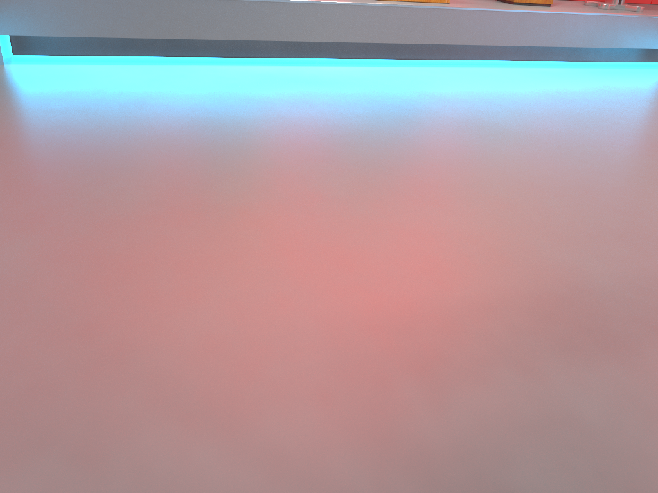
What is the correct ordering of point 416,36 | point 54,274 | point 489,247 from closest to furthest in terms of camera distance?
1. point 54,274
2. point 489,247
3. point 416,36

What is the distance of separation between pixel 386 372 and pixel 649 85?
7.89 ft

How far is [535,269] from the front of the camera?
0.93m

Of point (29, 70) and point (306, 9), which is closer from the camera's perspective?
point (29, 70)

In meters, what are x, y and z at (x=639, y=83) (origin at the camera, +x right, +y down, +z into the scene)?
(1.36, -0.71, 2.50)

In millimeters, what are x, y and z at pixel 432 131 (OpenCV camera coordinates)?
(293, -324, 1609)

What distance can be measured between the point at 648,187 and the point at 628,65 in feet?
6.53

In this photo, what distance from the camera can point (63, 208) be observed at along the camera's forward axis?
1.02 metres

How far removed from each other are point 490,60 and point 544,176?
1.68 m

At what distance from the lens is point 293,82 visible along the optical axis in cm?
207

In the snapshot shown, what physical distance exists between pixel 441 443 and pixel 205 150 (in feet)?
3.16

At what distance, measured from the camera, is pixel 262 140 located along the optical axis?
1.44 m

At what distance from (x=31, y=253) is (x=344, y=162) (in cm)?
71

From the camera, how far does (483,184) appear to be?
1260 mm

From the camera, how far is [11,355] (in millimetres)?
661

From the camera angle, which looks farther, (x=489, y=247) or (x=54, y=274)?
(x=489, y=247)

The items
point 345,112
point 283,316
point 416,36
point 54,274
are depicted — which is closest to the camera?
point 283,316

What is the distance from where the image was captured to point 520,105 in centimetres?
197

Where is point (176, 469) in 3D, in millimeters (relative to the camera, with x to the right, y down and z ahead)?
(-143, 209, 534)

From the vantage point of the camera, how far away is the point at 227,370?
0.66 metres

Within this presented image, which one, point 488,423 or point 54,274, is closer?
point 488,423

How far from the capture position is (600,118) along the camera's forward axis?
74.1 inches

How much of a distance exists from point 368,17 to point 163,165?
4.68 ft
